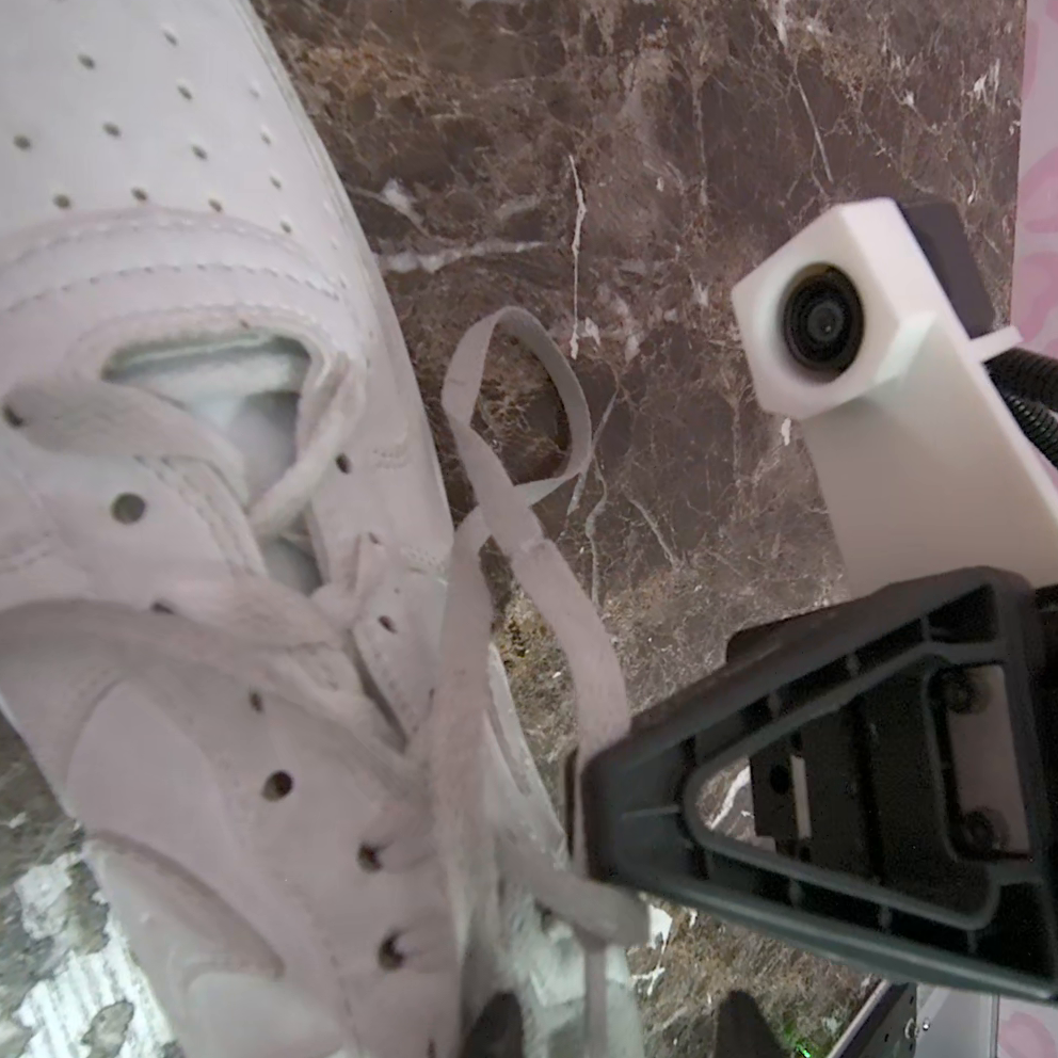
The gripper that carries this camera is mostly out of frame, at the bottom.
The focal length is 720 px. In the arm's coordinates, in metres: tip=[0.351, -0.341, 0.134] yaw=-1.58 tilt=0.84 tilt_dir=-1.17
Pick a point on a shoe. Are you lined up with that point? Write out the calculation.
Shoe: at (63, 450)
Going straight down, the gripper lands at: (516, 973)
Gap right in the image ≈ -0.043 m
Gap up in the image ≈ 0.071 m
Image right, in the arm's axes = (cos(yaw), sin(yaw)) = (cos(-1.58), sin(-1.58)) = (-0.009, -1.000)
Image up, in the arm's axes = (-sin(yaw), cos(yaw)) = (1.000, -0.009)
Move = gap right × image right + gap up × image up = -0.043 × (-0.009, -1.000) + 0.071 × (1.000, -0.009) = (0.071, 0.042) m
Target = tip + move = (0.351, -0.341) + (0.071, 0.042) = (0.422, -0.299) m
Distance to move = √(0.071² + 0.042²) = 0.082 m
Lined up (within 0.02 m)? 0.082 ≥ 0.02, so no
